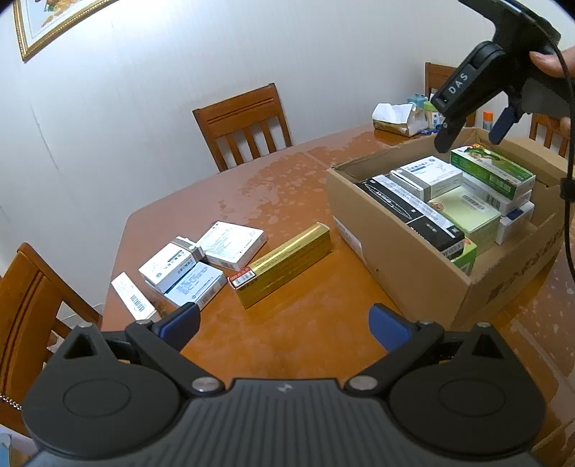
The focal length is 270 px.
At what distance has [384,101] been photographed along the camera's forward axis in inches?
49.54

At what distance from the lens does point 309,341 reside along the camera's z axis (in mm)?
257

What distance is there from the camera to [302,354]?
0.247m

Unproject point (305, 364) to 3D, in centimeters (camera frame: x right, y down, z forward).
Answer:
(2.0, 11.6, 23.8)

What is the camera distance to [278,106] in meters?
1.094

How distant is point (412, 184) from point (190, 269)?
12.27 inches

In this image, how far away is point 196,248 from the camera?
1.178ft

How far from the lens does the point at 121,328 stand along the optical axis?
12.68 inches

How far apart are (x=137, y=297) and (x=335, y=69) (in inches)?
50.73

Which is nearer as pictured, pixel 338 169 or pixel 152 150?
pixel 338 169

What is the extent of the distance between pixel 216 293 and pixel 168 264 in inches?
3.19

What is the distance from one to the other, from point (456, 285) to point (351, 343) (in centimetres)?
12.7

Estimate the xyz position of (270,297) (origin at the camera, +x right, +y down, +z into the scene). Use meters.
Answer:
(-0.016, 0.065, 0.314)

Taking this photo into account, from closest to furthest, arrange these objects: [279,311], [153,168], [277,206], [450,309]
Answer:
[450,309], [279,311], [277,206], [153,168]

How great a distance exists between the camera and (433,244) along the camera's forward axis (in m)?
0.213

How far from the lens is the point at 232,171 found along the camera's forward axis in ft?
2.118

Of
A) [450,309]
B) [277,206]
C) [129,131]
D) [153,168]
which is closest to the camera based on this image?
[450,309]

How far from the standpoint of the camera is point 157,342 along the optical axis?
7.9cm

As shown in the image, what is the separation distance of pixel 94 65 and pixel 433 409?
1.348 m

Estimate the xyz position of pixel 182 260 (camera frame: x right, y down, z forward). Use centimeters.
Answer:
(-13.7, 2.4, 34.3)

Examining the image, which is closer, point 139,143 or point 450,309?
point 450,309

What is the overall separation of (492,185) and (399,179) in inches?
5.45
